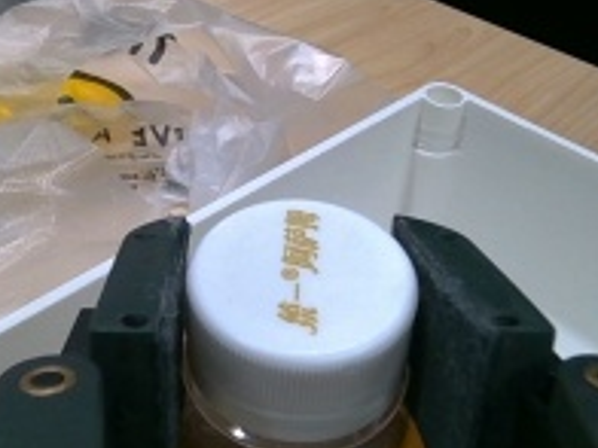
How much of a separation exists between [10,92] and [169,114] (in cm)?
8.9

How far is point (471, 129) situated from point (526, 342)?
228 mm

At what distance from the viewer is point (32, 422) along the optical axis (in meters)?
0.057

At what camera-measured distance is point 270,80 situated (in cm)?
32.2

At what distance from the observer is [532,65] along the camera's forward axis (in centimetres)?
48.8

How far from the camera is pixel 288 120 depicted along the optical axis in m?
0.321

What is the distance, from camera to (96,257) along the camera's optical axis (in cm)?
20.4

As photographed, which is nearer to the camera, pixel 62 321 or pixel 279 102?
pixel 62 321

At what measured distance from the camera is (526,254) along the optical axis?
0.965 feet

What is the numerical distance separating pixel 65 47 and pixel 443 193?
0.647 ft

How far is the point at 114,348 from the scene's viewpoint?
0.068 m

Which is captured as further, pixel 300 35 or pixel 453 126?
pixel 300 35

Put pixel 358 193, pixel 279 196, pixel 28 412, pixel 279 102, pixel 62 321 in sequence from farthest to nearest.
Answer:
1. pixel 279 102
2. pixel 358 193
3. pixel 279 196
4. pixel 62 321
5. pixel 28 412

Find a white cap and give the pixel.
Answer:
(300, 269)

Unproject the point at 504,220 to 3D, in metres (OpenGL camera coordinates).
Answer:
(0.087, 0.001, -0.294)

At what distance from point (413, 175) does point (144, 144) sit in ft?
0.520

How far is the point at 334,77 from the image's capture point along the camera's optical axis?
1.011ft

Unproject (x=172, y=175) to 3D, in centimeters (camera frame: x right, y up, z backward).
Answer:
(-6.8, 2.6, -34.9)
